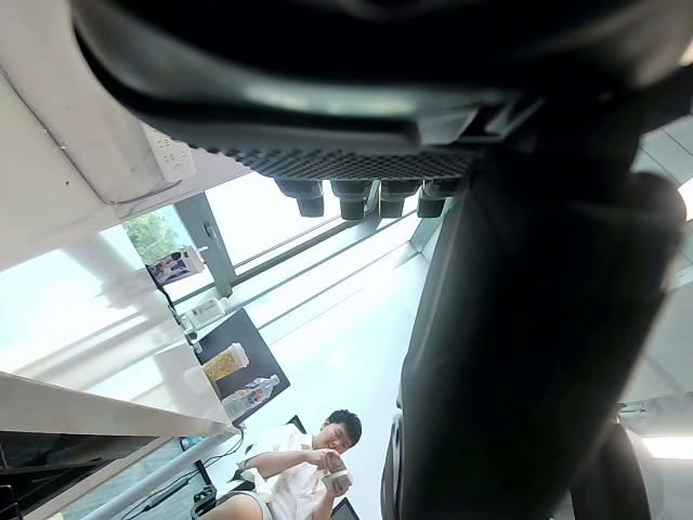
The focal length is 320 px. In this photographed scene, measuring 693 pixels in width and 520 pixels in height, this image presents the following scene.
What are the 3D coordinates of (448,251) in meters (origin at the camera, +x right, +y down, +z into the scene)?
(0.016, -0.005, 0.060)

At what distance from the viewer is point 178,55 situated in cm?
4.2

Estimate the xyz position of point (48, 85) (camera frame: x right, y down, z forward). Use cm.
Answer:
(-51.9, -31.7, 52.3)

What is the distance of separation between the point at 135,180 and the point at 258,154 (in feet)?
2.91

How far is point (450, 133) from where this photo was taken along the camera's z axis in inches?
2.05

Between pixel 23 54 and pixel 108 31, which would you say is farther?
pixel 23 54

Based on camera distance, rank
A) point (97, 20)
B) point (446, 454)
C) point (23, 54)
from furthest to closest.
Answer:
point (23, 54)
point (446, 454)
point (97, 20)

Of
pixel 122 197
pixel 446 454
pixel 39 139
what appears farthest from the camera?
pixel 122 197

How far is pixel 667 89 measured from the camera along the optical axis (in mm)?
42

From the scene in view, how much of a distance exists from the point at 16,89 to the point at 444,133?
77.0cm

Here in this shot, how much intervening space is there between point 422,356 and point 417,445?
18mm

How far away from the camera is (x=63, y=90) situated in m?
0.54

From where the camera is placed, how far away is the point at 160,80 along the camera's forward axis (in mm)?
45

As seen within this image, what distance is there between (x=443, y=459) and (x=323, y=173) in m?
0.07

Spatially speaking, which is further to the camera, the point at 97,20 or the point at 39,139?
the point at 39,139

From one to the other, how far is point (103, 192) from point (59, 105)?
218mm

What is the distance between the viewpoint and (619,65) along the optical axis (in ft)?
0.14

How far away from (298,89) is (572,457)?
0.07 meters

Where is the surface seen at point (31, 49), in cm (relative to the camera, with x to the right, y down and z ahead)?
(-50.3, -34.7, 47.2)

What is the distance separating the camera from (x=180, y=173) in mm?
808

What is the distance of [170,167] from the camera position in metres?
0.78

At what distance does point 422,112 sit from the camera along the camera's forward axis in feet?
0.15
